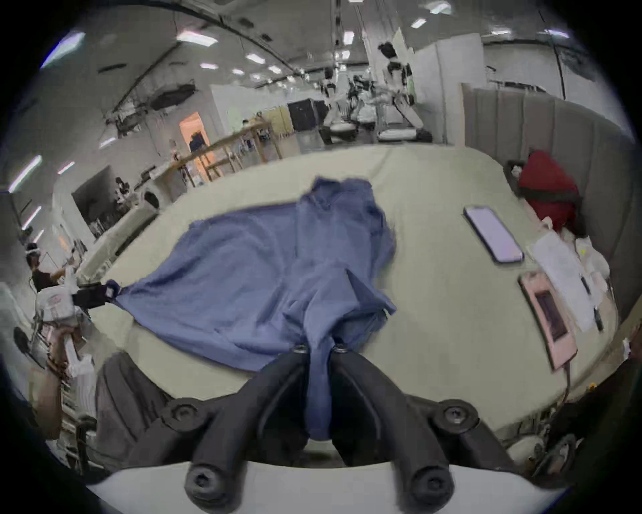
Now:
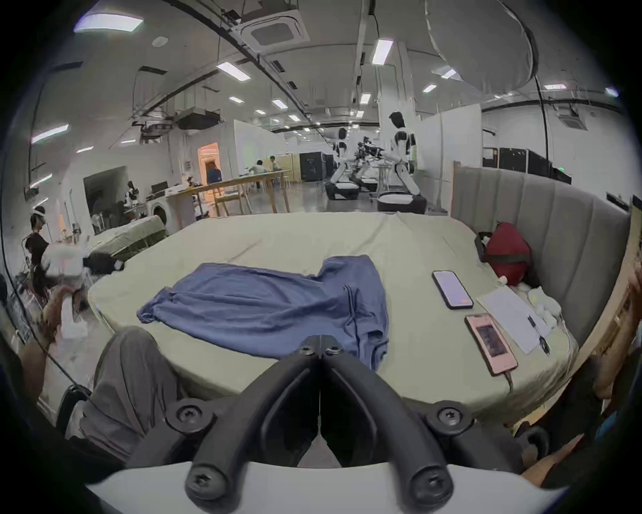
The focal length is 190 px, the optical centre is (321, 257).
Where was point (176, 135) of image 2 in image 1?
[153, 118]
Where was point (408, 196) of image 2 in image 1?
[411, 130]
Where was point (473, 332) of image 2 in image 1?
[530, 303]
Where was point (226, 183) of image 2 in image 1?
[210, 147]
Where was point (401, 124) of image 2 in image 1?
[393, 54]
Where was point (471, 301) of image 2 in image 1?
[521, 252]
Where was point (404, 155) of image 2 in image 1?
[401, 86]
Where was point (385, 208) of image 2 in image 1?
[387, 144]
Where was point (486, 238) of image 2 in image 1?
[516, 168]
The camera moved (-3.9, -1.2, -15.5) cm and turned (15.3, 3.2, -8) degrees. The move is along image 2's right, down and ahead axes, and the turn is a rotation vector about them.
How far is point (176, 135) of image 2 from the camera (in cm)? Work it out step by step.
Match in image 1: (153, 118)
Lens distortion: too large to triangulate
Depth ≈ 511.7 cm
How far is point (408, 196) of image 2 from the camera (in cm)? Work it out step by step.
Match in image 1: (411, 130)
Lens distortion: too large to triangulate
Depth ≈ 236.3 cm
